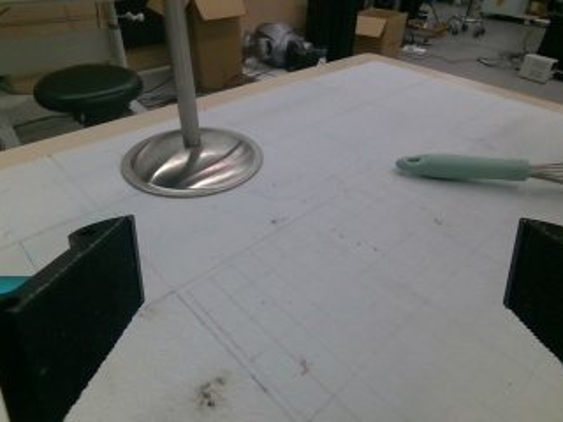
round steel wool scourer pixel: No round steel wool scourer visible
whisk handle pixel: (463, 166)
